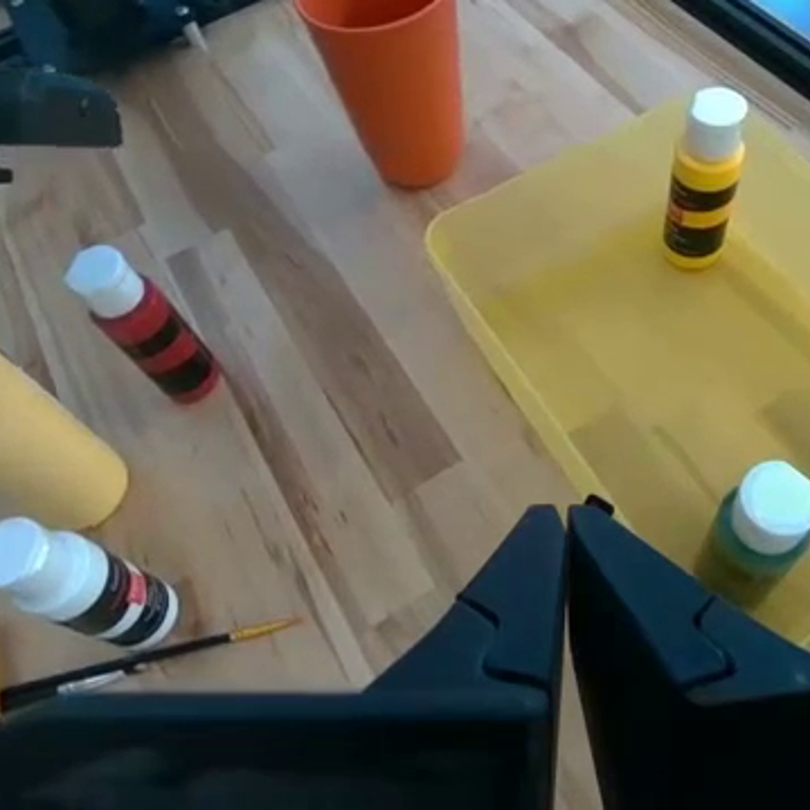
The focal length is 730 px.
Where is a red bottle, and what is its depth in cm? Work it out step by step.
Pixel: (136, 316)
Opposite edges: (77, 255), (210, 389)
Apparent size = √((210 - 77)² + (389 - 255)²) = 189 px
True size ≈ 9.8 cm
Distance = focal length × true size / apparent size = 730 × 9.8 / 189 = 37.9 cm
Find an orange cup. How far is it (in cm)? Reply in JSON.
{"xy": [385, 41], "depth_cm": 36.2}
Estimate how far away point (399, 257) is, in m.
0.445
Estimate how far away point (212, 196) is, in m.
0.488
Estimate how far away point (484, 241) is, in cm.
39.2
